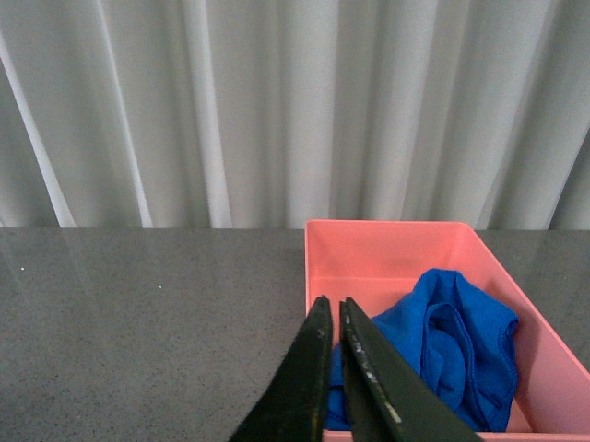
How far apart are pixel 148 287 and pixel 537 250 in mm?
686

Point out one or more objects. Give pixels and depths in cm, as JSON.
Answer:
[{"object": "salmon-pink bin", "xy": [387, 241], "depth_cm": 56.2}, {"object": "blue towel", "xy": [453, 346], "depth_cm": 38.8}]

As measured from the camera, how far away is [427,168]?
687mm

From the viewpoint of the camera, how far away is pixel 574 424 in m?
0.32

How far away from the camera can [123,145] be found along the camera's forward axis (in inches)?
26.35

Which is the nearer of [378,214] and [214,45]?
[214,45]

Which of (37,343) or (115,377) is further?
(37,343)

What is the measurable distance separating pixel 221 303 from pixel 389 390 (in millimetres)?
504

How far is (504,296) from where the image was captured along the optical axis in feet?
1.41

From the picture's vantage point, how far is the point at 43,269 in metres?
0.62

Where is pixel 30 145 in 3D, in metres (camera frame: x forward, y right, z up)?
(0.673, -0.490, 0.148)

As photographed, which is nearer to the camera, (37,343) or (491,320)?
(491,320)

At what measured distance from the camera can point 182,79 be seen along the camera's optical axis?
0.64m

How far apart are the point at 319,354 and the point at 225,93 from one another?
59.8 centimetres

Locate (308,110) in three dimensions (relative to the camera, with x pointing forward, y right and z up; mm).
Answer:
(625, 22, 197)

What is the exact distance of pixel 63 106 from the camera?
2.081ft

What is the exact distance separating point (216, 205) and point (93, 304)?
0.28 m

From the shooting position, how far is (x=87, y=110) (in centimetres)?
65.7
